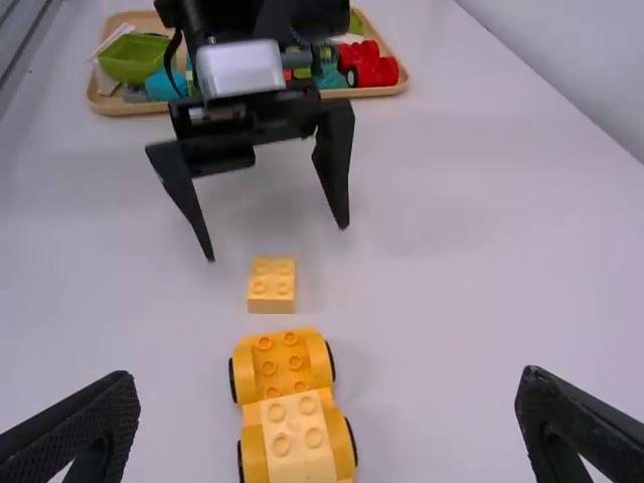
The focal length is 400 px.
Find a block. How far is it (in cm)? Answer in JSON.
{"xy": [272, 284], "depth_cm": 27.6}
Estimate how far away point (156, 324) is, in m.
0.27
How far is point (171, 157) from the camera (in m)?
0.24
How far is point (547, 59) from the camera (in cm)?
55.6
